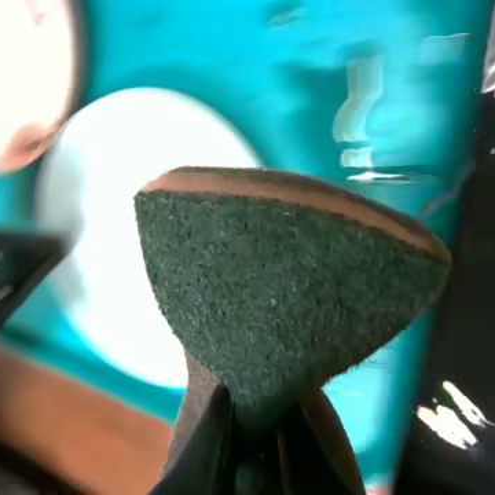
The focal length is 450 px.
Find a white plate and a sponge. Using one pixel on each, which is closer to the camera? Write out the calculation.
White plate: pixel (147, 131), depth ~ 27.8 cm
Sponge: pixel (293, 270), depth ~ 7.4 cm
Compare the depths: 7.4 < 27.8
Closer to the camera: sponge
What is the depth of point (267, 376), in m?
0.080
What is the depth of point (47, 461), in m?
0.425
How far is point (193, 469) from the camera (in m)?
0.060
